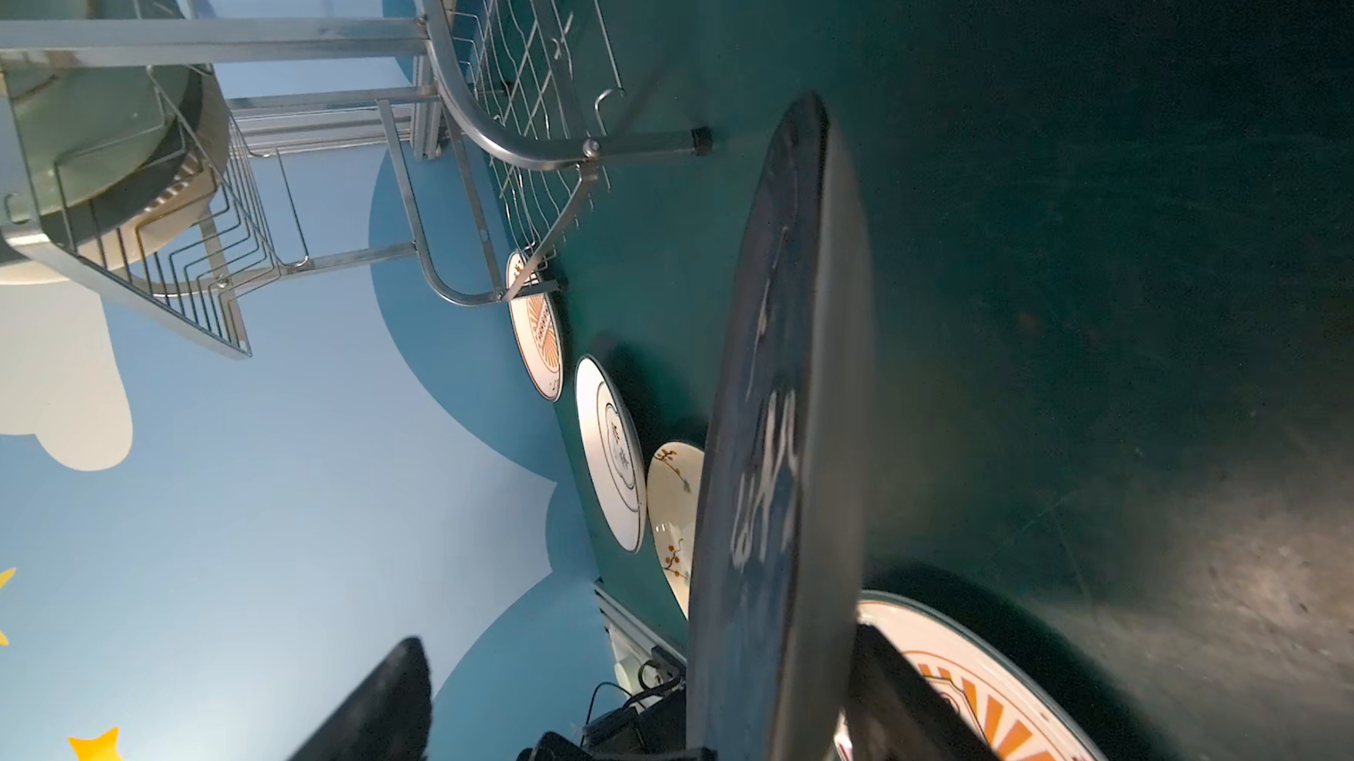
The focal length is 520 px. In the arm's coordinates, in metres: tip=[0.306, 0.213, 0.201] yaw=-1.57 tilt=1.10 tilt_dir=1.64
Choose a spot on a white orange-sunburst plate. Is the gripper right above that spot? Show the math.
White orange-sunburst plate: pixel (987, 689)
Going straight down, the gripper lands at: (1125, 384)
Offset right in the image ≈ 0.010 m (measured in the arm's xy plane; from this camera angle, the point appears left of the landing spot)
Offset up in the image ≈ -0.149 m
Image right, in the arm's axes = (cos(yaw), sin(yaw)) = (cos(-1.57), sin(-1.57)) = (0.001, -1.000)
Image up, in the arm's axes = (-sin(yaw), cos(yaw)) = (1.000, 0.001)
Move = offset right × image right + offset up × image up = 0.010 × (0.001, -1.000) + (-0.149) × (1.000, 0.001) = (-0.149, -0.010) m
New position = tip + move = (0.306, 0.213) + (-0.149, -0.010) = (0.157, 0.203) m
Length of the move = √((-0.149)² + (-0.010)²) = 0.149 m
Lined up (within 0.02 m)? 0.149 ≥ 0.02, so no
